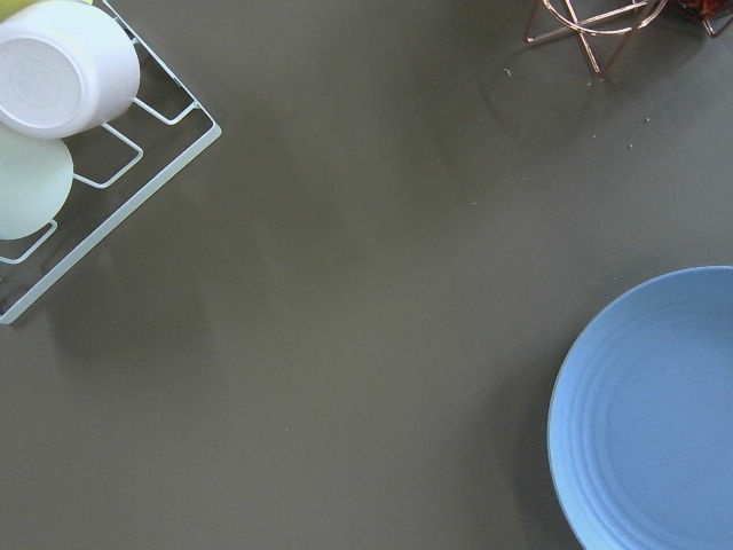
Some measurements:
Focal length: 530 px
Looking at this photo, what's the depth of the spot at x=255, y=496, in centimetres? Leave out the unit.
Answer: 38.1
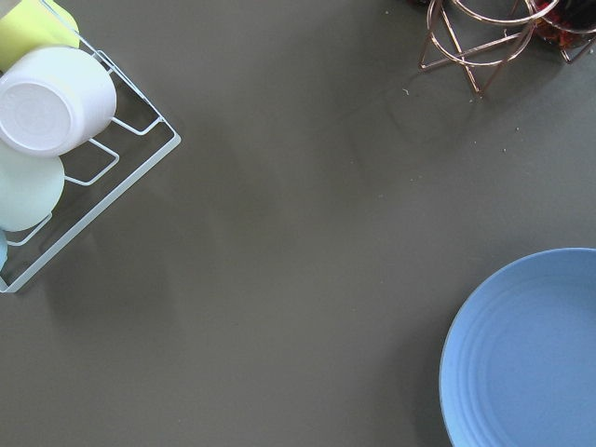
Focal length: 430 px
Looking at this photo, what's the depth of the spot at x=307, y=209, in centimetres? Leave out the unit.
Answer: 41.0
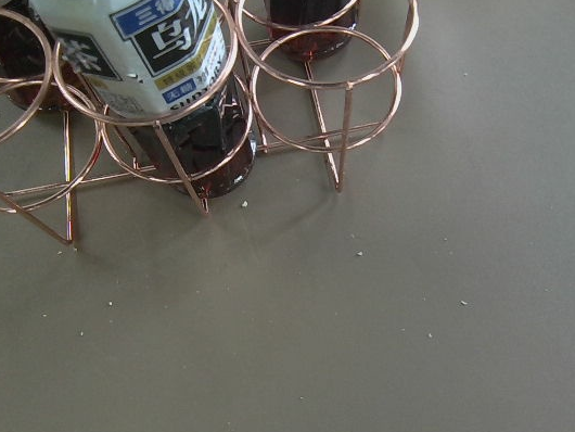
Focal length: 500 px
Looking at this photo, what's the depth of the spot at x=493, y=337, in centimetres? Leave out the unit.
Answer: 29.4
